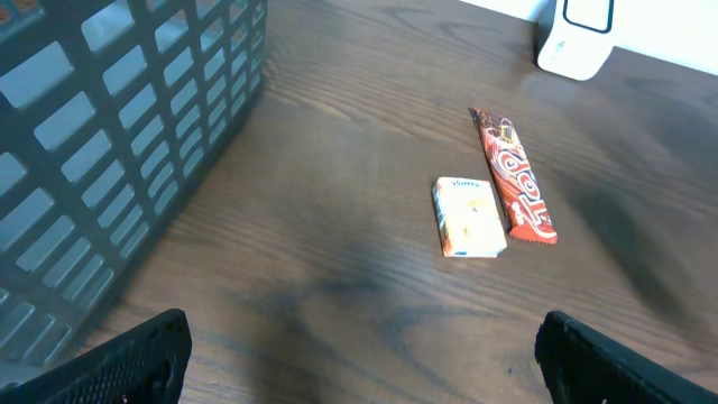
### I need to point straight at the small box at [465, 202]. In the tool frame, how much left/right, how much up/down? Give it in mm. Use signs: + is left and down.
[-97, 77]

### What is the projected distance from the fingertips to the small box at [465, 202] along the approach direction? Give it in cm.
23.5

